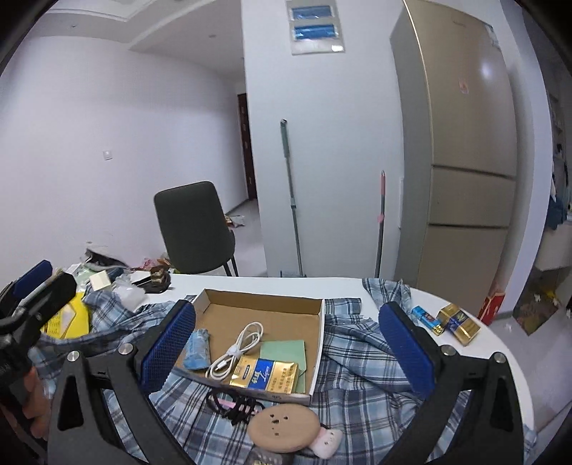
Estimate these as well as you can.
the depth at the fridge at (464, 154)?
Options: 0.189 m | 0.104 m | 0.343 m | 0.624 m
0.624 m
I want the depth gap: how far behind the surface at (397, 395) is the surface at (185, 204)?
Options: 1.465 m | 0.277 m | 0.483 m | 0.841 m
0.841 m
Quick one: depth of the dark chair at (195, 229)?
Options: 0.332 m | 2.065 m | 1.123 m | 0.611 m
1.123 m
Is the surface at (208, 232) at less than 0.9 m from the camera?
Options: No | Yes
No
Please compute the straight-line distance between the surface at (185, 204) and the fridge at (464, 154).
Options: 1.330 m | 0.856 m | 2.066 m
1.330 m
